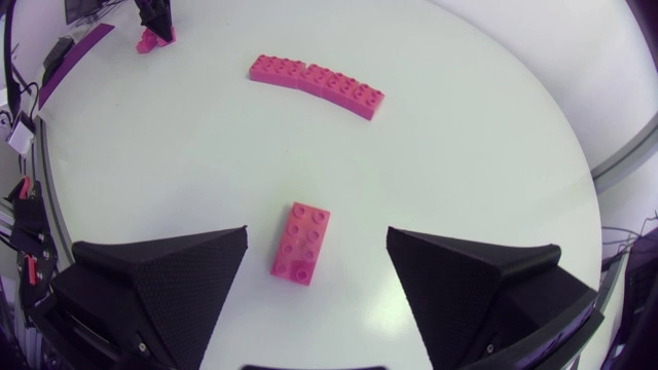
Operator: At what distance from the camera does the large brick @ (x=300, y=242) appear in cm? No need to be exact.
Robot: 17 centimetres
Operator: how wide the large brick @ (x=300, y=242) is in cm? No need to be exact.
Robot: 3 centimetres
